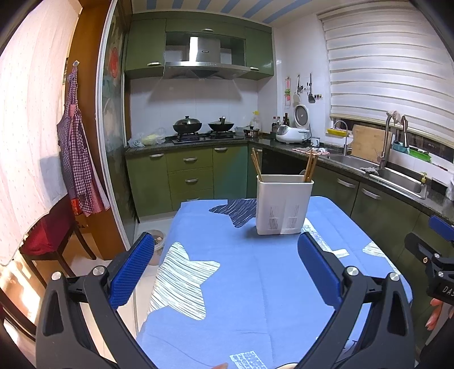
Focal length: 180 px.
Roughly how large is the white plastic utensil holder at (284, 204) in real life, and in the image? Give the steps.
True size ~ 16.8 cm
Edges: (284, 174), (284, 234)
Size in the image = 234 - 174 = 60 px
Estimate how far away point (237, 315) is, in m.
0.247
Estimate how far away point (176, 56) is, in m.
1.704
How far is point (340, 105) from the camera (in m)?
1.294
